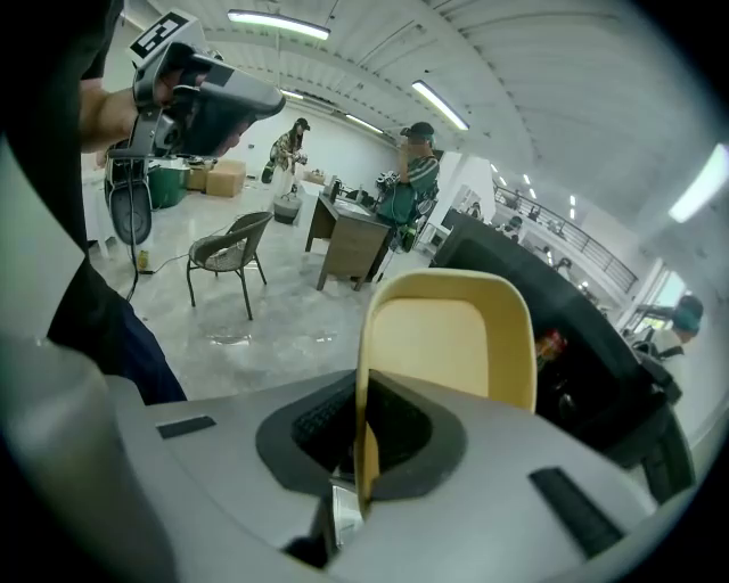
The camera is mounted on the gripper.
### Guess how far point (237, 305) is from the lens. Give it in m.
Close to 1.08 m.

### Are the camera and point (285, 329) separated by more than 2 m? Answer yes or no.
no

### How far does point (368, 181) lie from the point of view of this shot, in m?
5.03 m, roughly.

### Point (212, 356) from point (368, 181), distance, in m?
~5.86 m

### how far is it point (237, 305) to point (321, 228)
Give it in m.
I'd say 1.21 m.

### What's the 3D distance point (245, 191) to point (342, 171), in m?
Around 2.90 m.

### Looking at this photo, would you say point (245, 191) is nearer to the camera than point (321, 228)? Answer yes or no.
no

